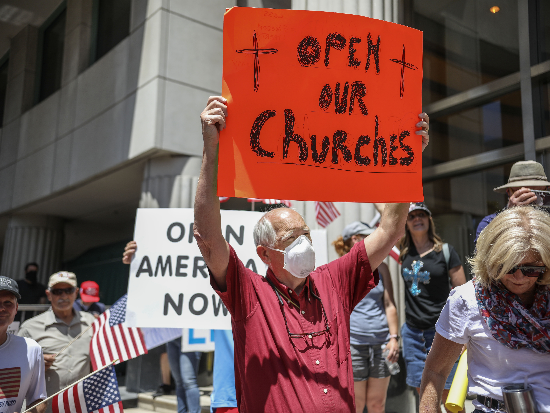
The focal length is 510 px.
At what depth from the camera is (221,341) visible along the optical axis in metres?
4.29

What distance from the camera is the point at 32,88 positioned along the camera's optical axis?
44.2ft

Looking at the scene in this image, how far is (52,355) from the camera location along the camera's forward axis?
422 centimetres

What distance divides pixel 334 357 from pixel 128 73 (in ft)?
28.1

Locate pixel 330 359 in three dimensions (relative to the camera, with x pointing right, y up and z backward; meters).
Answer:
(0.22, -0.61, -2.01)

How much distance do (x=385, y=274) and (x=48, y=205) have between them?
1046 centimetres

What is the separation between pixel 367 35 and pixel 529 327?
1418 millimetres

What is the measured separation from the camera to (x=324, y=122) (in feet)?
7.39

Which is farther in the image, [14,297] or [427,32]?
[427,32]

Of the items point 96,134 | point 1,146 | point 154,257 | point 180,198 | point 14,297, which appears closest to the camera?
point 14,297

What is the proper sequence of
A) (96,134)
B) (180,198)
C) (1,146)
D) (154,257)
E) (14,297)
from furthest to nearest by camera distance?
1. (1,146)
2. (96,134)
3. (180,198)
4. (154,257)
5. (14,297)

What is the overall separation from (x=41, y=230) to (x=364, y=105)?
13.1m

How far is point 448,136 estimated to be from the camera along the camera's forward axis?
7.02 meters

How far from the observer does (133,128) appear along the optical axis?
29.5ft

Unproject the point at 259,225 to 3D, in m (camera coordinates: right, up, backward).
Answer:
(-0.07, -0.08, -2.25)

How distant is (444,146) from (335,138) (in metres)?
5.28

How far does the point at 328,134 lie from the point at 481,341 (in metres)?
1.04

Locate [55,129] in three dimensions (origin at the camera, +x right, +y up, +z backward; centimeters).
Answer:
(-501, 175, -1167)

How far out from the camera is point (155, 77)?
340 inches

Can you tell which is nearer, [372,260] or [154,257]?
[372,260]

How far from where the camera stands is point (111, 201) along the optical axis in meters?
12.5

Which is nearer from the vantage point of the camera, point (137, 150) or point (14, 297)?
point (14, 297)

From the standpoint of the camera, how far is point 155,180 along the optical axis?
8.71m
